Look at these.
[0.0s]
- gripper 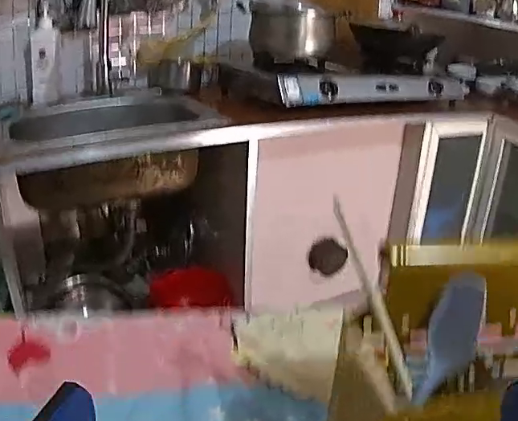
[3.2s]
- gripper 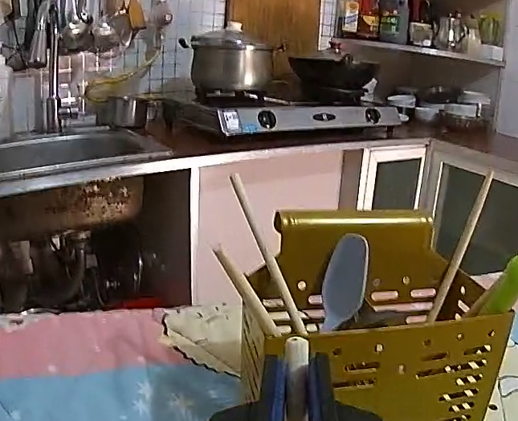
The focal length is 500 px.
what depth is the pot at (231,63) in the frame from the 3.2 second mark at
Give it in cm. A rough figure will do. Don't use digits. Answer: One hundred thirty-five centimetres
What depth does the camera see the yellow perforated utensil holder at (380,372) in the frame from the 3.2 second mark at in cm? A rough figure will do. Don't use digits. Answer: Twenty-five centimetres
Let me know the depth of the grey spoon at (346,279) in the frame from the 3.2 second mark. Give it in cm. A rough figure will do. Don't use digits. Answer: Twenty-nine centimetres
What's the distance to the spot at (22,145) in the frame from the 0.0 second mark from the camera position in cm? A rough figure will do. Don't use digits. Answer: Ninety-four centimetres
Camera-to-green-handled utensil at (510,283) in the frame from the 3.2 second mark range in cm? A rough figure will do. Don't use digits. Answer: Twenty-five centimetres
